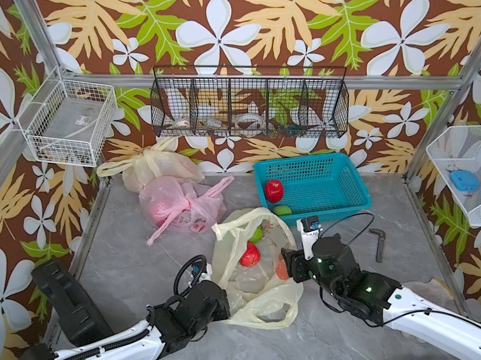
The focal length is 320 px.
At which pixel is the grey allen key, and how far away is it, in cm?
(378, 254), 100.6 cm
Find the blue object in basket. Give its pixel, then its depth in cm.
(464, 180), 84.9 cm
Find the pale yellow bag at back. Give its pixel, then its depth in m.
(159, 160), 1.070 m
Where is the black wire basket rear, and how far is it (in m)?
(194, 100), 0.979 m
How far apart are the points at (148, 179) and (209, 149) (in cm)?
25.4
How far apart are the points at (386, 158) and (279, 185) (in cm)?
45.5
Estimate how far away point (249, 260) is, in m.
0.946
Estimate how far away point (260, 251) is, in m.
1.021
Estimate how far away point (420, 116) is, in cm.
106.3
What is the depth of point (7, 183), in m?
0.734
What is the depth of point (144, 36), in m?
0.863
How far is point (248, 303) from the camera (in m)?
0.822
